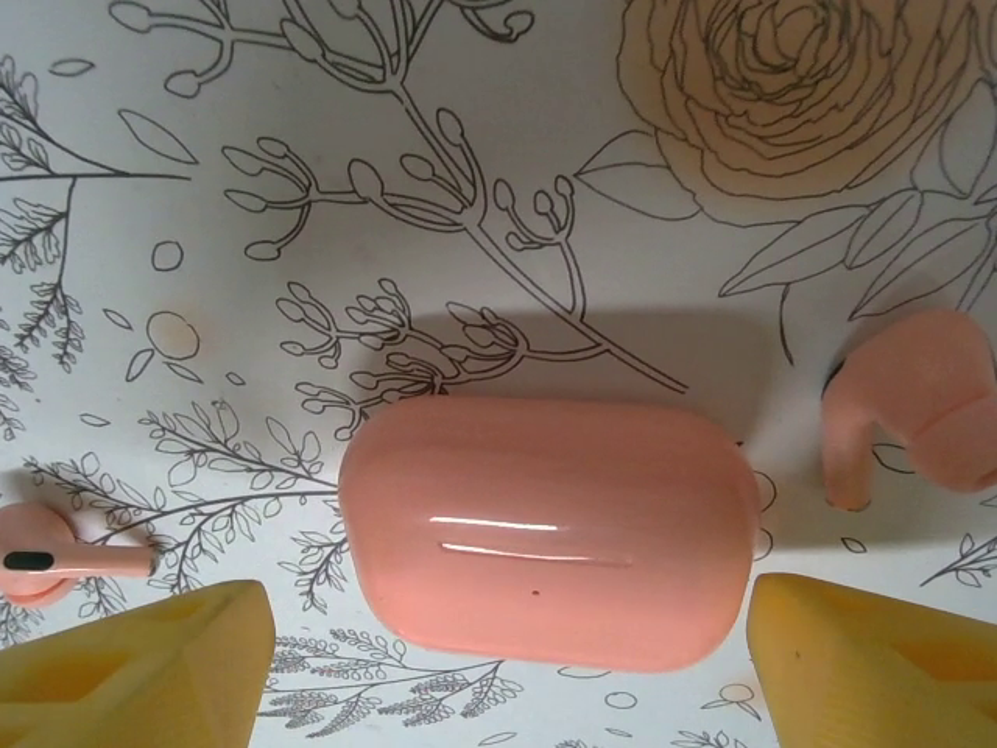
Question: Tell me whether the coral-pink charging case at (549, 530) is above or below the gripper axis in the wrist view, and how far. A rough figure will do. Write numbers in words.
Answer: Two centimetres up.

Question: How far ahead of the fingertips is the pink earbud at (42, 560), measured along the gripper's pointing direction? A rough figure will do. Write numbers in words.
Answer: Two centimetres.

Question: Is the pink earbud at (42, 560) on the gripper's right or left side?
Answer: Left.

